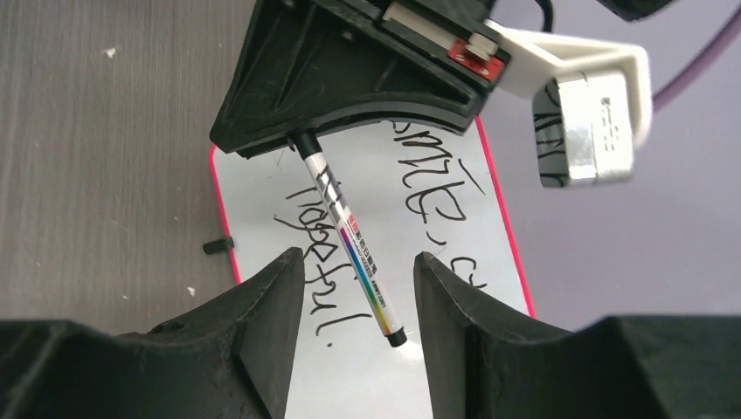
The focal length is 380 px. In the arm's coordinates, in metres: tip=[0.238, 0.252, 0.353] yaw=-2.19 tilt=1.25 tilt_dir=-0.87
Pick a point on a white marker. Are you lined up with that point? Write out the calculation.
White marker: at (304, 140)
Spot straight below the gripper: (177, 303)
Offset right in the image ≈ -0.014 m (measured parallel to the ground, though from here the point appears right of the landing spot)
Offset up in the image ≈ 0.059 m
Image right, in the arm's axes = (cos(yaw), sin(yaw)) = (cos(-2.19), sin(-2.19)) = (-0.580, -0.814)
Image up, in the arm's axes = (-sin(yaw), cos(yaw)) = (0.814, -0.580)
Move = offset right × image right + offset up × image up = -0.014 × (-0.580, -0.814) + 0.059 × (0.814, -0.580) = (0.056, -0.023) m
Goal = tip + move = (0.238, 0.252) + (0.056, -0.023) = (0.294, 0.229) m
Length of the move = √(0.056² + (-0.023)²) = 0.061 m
Lined up (within 0.02 m)? 0.061 ≥ 0.02, so no
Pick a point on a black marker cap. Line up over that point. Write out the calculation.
Black marker cap: at (397, 338)
Spot straight below the gripper: (177, 303)
Offset right in the image ≈ 0.037 m
Offset up in the image ≈ -0.030 m
Image right, in the arm's axes = (cos(yaw), sin(yaw)) = (cos(-2.19), sin(-2.19)) = (-0.580, -0.814)
Image up, in the arm's axes = (-sin(yaw), cos(yaw)) = (0.814, -0.580)
Move = offset right × image right + offset up × image up = 0.037 × (-0.580, -0.814) + (-0.030) × (0.814, -0.580) = (-0.046, -0.013) m
Goal = tip + move = (0.238, 0.252) + (-0.046, -0.013) = (0.192, 0.239) m
Length of the move = √((-0.046)² + (-0.013)²) = 0.048 m
Lined up before moving (within 0.02 m)? 0.048 ≥ 0.02, so no
